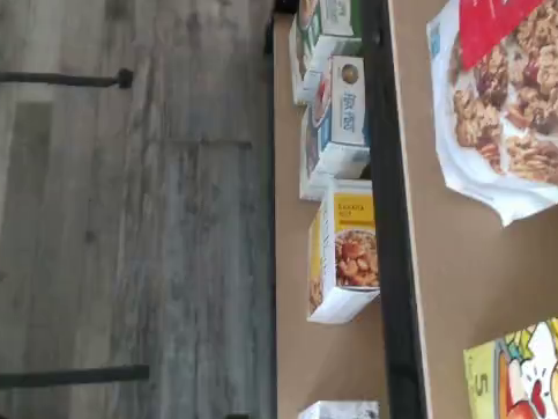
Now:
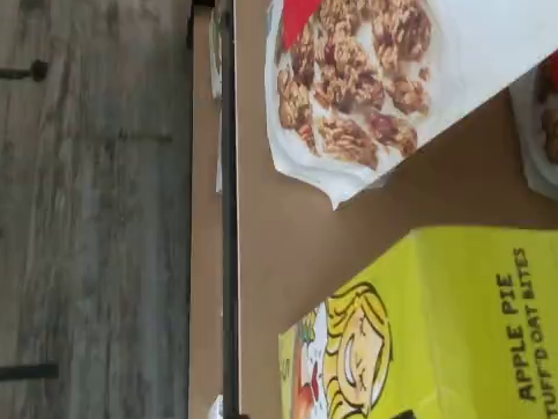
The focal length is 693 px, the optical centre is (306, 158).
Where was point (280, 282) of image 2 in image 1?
[458, 298]
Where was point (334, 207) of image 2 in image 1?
[505, 224]
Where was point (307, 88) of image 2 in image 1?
[497, 109]
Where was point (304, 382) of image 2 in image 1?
[518, 399]
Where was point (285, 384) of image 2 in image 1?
[482, 399]
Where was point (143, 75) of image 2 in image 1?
[224, 83]
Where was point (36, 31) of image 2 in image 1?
[121, 40]
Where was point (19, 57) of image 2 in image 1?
[106, 65]
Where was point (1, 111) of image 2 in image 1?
[90, 118]
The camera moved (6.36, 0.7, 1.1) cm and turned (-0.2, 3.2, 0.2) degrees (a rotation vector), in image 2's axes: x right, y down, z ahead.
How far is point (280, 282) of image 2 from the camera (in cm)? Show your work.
In image 1: (458, 298)
Lens distortion: small
Without the rotation = (458, 298) rotated by (0.2, -3.2, -0.2) degrees = (418, 294)
Shift in x = 418 - 280 = 138 px
Pixels from centre = 418 - 306 = 112 px
Depth = (focal length * move right - pixels from centre * move ahead) / shift = (693 * 6.36 - 112 * 1.1) / 138 = (4407.48 - 123.2) / 138 = 4284.28 / 138 = 31.0 cm
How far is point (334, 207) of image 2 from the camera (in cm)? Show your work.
In image 1: (505, 224)
Lens distortion: small
Without the rotation = (505, 224) rotated by (0.2, -3.2, -0.2) degrees = (464, 220)
Shift in x = 464 - 334 = 130 px
Pixels from centre = 464 - 306 = 158 px
Depth = (focal length * move right - pixels from centre * move ahead) / shift = (693 * 6.36 - 158 * 1.1) / 130 = (4407.48 - 173.8) / 130 = 4233.68 / 130 = 32.6 cm
